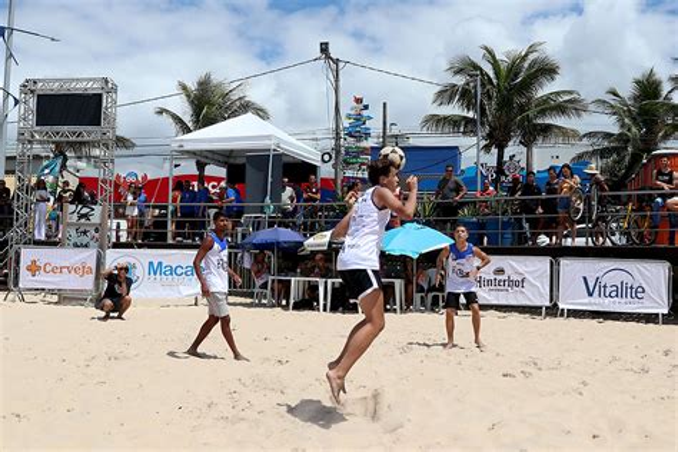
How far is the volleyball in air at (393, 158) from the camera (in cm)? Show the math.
Edge pixels: (381, 149), (405, 163)
Actual span ~ 21.2 cm
Span in pixels = sqrt((405 - 381)**2 + (163 - 149)**2) = 28 px
Focal length ~ 780 px
Depth = focal length * actual span / span in pixels = 780 * 21.2 / 28 = 590.6 cm
